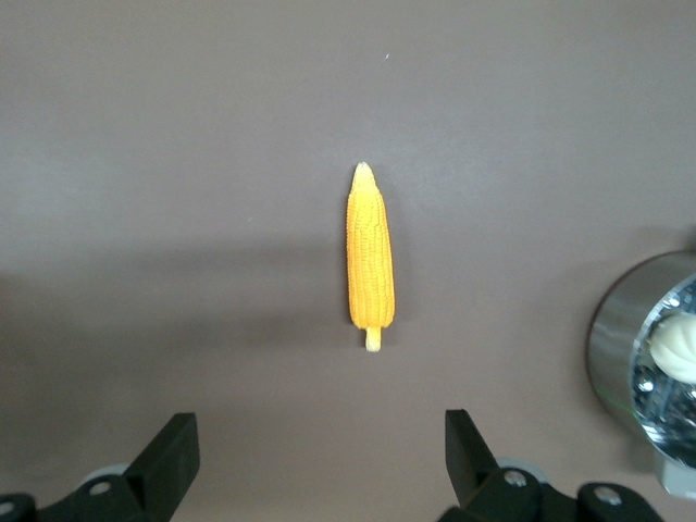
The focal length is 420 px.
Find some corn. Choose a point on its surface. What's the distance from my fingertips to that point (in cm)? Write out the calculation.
Where the fingertips would meet: at (322, 415), depth ~ 16.4 cm
Corn: at (371, 274), depth ~ 44.3 cm
Ahead = object depth - fingertip depth = 44.3 - 16.4 = 27.9 cm
Right of the fingertips ~ 3.3 cm
Down from the fingertips ~ -4.7 cm
Distance = sqrt(ahead**2 + right**2 + down**2) = sqrt(27.9**2 + 3.3**2 + (-4.7)**2) = 28.5 cm
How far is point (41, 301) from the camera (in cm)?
48.8
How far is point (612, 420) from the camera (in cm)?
51.3
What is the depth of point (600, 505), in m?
0.09
